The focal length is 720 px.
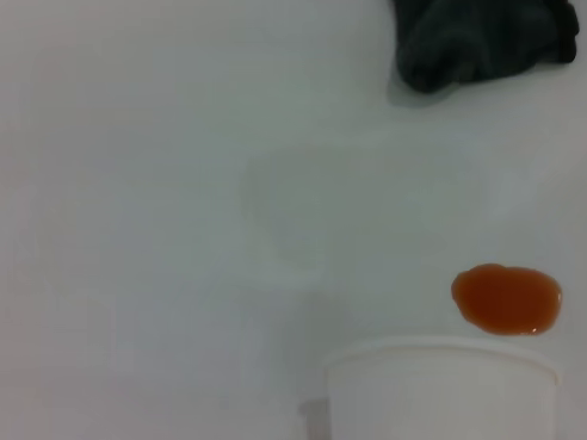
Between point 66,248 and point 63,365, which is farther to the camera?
point 66,248

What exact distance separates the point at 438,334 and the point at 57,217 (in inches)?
7.07

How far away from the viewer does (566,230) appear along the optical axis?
0.295 m

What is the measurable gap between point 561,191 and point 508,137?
0.036 m

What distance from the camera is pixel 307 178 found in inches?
12.97

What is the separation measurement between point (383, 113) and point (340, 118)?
20mm

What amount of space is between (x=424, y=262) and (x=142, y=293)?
4.64 inches

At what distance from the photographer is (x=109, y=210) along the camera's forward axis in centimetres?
33.4

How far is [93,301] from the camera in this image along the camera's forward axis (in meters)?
0.308

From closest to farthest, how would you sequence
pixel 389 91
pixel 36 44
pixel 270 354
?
pixel 270 354, pixel 389 91, pixel 36 44

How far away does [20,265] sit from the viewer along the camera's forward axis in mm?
324

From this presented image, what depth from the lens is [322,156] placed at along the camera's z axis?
1.099ft

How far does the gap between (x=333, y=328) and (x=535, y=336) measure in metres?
0.075

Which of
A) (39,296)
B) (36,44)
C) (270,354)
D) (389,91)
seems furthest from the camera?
(36,44)

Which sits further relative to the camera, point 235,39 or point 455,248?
point 235,39

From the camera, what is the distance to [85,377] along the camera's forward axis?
0.288 metres

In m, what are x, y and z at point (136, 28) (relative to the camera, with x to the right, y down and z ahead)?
(-0.087, -0.107, 0.406)

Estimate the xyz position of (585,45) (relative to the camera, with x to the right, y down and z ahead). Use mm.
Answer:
(140, -84, 352)

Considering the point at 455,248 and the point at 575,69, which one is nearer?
the point at 455,248

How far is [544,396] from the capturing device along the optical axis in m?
0.249

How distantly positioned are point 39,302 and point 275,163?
0.119 meters

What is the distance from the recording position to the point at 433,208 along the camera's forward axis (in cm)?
31.0

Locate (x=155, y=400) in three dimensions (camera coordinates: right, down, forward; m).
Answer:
(-0.052, 0.069, 0.278)
